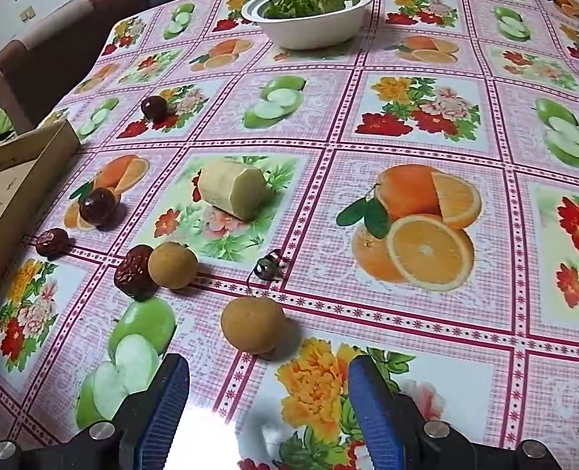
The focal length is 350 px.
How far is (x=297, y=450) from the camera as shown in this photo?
12.2 centimetres

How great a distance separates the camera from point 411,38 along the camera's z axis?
34.5 centimetres

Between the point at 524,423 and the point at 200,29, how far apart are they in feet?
1.89

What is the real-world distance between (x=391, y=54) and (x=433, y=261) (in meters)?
0.25

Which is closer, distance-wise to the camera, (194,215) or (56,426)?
(56,426)

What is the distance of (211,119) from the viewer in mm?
303

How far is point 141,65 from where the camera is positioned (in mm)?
461

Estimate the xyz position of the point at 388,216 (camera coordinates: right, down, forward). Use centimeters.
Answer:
(5.5, -1.1, 19.1)

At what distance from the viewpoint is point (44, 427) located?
0.14m

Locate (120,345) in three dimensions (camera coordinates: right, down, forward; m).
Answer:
(-0.093, 0.059, 0.172)

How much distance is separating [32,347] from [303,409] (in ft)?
0.60

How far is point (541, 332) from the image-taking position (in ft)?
0.42

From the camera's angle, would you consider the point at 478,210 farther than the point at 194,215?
No

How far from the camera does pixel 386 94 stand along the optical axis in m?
0.27

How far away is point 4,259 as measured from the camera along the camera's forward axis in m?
0.24

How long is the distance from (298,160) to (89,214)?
0.15 meters

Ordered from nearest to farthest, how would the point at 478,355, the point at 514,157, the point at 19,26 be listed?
the point at 478,355, the point at 514,157, the point at 19,26

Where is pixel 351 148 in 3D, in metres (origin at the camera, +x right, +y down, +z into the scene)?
(0.043, -0.060, 0.236)

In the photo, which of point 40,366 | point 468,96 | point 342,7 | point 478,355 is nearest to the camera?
point 478,355

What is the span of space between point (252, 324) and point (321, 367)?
3.5 centimetres

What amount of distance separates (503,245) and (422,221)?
47mm

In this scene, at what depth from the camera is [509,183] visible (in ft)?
0.62

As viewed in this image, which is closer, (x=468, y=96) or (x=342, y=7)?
(x=468, y=96)
